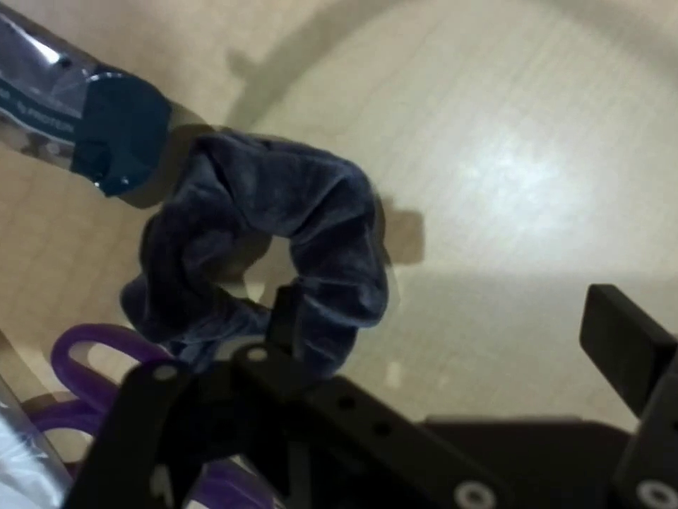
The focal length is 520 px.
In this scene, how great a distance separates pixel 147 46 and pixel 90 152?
0.142 ft

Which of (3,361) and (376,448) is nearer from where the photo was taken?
(376,448)

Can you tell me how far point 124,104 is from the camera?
178 millimetres

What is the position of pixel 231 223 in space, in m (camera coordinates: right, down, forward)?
(-0.041, -0.012, 0.197)

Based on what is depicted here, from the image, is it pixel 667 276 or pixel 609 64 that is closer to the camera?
pixel 609 64

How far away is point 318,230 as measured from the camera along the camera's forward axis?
200mm

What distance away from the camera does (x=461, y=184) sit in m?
0.221

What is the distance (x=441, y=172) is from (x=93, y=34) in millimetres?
140

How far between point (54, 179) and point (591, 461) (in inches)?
7.61

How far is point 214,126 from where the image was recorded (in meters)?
0.199

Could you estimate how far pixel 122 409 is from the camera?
9.7 centimetres

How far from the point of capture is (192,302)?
0.200m

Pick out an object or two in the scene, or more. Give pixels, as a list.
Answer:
- dark navy bunched fabric ring (336, 204)

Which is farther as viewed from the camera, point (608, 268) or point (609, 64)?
point (608, 268)

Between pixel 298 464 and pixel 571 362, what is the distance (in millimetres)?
198

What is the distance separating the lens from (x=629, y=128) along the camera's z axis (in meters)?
0.226

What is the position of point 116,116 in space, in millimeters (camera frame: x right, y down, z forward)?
(-76, -47, 179)

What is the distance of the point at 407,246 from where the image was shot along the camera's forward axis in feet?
0.735
